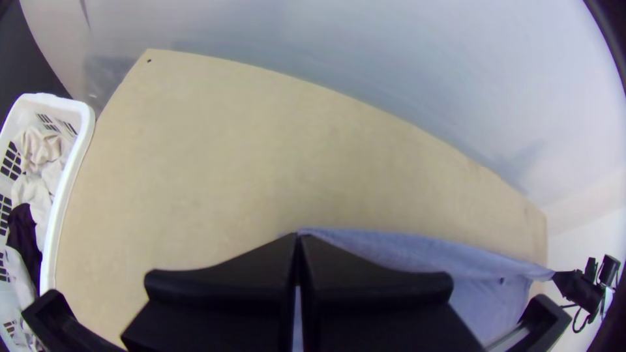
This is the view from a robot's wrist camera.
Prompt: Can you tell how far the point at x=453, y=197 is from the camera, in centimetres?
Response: 29 centimetres.

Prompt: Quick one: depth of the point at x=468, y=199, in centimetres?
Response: 30 centimetres.

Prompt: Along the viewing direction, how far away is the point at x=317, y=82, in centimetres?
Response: 43 centimetres.

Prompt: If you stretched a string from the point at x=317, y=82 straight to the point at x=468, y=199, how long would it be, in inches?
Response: 14 inches.

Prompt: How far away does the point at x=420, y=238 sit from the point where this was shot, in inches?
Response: 10 inches.

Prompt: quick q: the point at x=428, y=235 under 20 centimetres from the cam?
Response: No.

